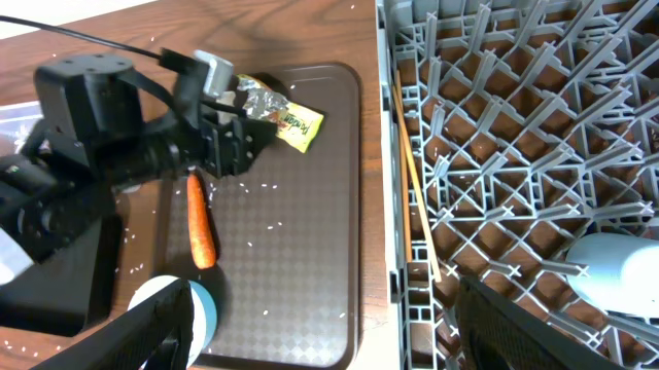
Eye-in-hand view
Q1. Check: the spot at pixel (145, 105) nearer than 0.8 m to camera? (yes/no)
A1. yes

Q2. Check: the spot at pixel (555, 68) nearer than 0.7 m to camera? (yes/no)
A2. yes

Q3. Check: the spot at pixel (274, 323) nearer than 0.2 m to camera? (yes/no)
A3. no

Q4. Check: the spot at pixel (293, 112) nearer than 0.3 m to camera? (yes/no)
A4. no

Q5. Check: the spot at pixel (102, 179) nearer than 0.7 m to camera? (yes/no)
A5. yes

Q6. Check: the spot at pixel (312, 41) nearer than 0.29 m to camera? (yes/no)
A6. no

